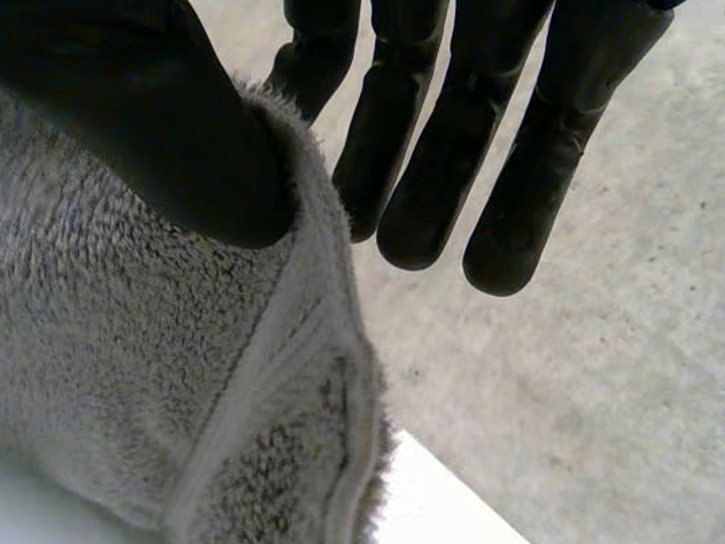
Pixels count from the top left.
Quick one: depth of point <573, 473>?

The range from the camera to point <573, 473> is 664 millimetres.

Quick one: depth of point <615, 378>?

The range from the camera to point <615, 378> is 642 millimetres.

Quick one: depth of point <526, 493>?

The range from the camera to point <526, 493> is 686 millimetres.

Quick one: depth of point <670, 482>?

The range from the camera to point <670, 482> is 628 millimetres.

Quick one: depth of point <526, 386>?

The range from the camera to point <526, 386> is 680 millimetres.

Quick one: depth of point <555, 246>?

The range from the camera to point <555, 246> is 659 millimetres.

